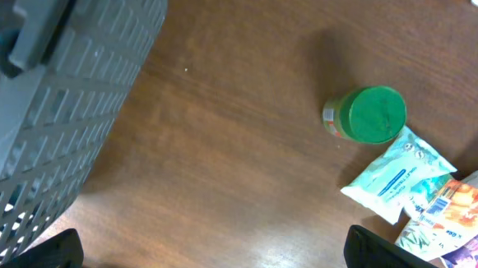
(1) Relative to my fingertips, how far to the side is the teal packet @ [410, 163] in cm?
Solution: right: 25.4 cm
(2) The distance from the gripper fingertips to the grey slotted basket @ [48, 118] is what in cm?
Solution: 14.4 cm
